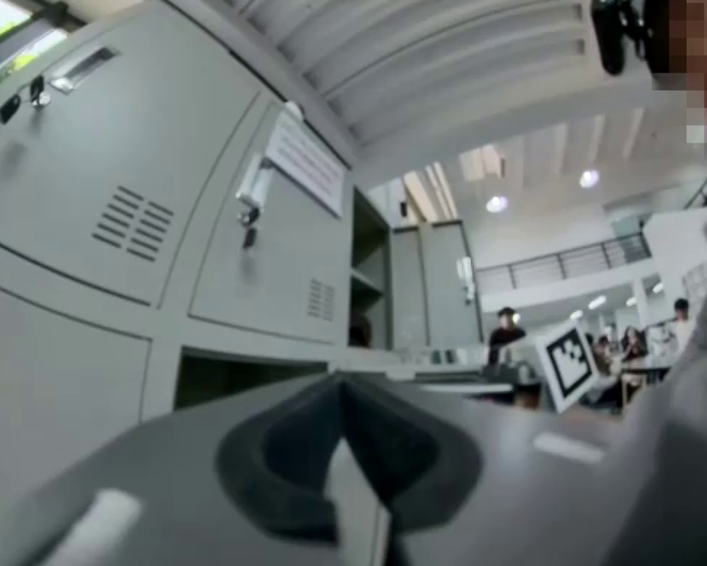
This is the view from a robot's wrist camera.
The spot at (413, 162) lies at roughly 142.0 centimeters from the camera.
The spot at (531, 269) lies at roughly 537.4 centimeters from the camera.
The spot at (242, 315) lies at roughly 25.0 centimeters from the camera.
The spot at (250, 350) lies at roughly 25.1 centimeters from the camera.
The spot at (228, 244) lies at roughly 24.6 centimeters from the camera.
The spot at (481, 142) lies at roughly 119.4 centimeters from the camera.
